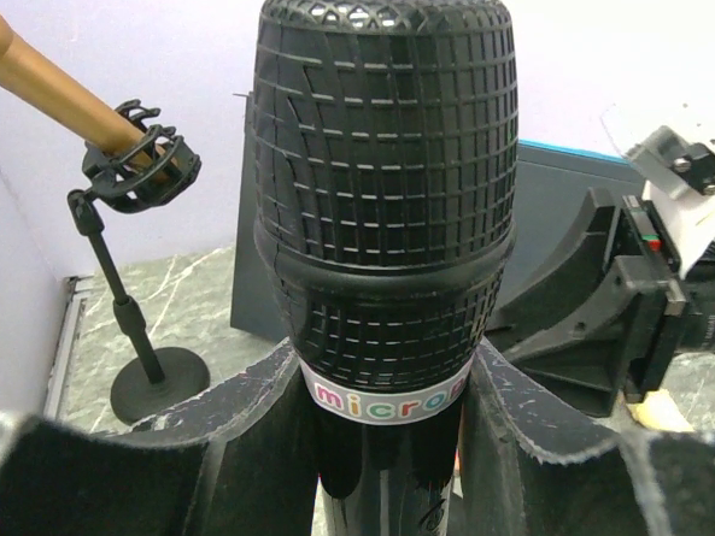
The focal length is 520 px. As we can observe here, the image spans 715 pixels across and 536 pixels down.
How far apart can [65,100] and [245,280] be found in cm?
29.8

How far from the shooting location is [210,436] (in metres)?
0.068

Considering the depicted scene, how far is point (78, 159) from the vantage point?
0.741m

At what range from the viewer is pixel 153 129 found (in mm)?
461

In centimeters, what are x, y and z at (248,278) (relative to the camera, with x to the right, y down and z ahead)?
(-13.0, 1.3, 65.7)

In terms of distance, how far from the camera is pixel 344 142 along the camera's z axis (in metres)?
0.069

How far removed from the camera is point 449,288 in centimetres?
8.0

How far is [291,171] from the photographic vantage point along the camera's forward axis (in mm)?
74

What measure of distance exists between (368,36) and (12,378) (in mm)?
713

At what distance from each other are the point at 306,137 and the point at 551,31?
2.675 ft

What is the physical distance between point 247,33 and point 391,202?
690 mm

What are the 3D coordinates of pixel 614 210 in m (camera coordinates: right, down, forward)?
(0.133, -0.030, 0.255)

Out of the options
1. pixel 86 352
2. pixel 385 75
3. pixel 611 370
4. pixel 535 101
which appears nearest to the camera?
pixel 385 75

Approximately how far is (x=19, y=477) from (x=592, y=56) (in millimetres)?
918

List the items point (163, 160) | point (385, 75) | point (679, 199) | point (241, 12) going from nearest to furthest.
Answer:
point (385, 75), point (679, 199), point (163, 160), point (241, 12)

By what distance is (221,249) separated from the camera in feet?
2.808

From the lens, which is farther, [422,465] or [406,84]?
[422,465]

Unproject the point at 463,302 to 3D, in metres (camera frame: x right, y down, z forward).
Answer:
(0.018, 0.006, 0.084)

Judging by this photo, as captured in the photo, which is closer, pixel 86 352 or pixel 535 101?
pixel 86 352

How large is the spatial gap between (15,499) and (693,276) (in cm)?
27.5

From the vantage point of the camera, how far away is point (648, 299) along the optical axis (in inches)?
8.35

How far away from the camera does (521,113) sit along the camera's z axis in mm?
826

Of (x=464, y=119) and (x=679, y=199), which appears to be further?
(x=679, y=199)
